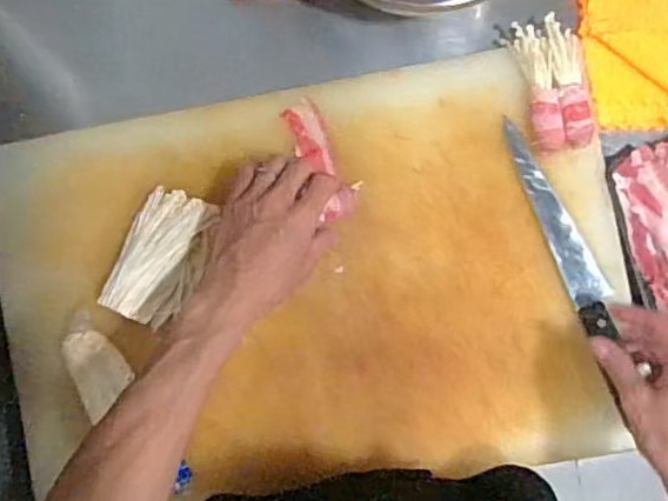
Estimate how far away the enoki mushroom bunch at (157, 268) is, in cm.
62.2
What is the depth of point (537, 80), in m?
0.61
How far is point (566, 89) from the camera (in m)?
0.61
